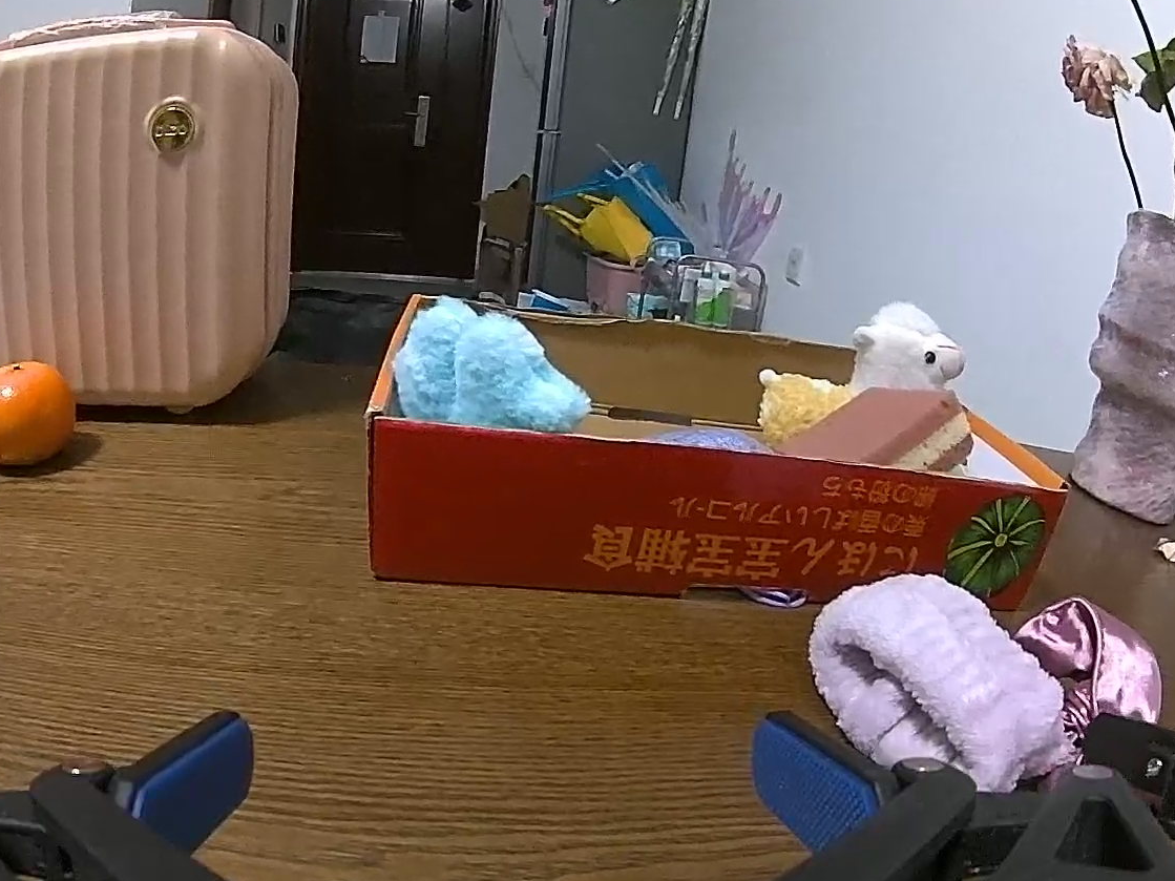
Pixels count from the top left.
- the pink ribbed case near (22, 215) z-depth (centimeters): 37
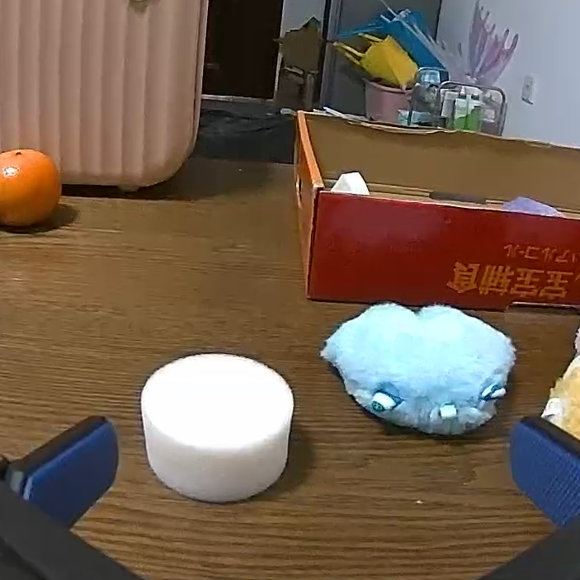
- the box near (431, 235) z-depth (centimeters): 36
